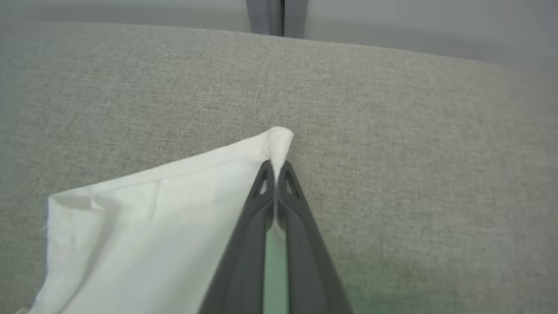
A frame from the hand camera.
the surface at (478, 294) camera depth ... 8.6 cm
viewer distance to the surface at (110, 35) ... 14.3 cm
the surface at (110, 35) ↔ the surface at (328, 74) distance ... 15.2 cm
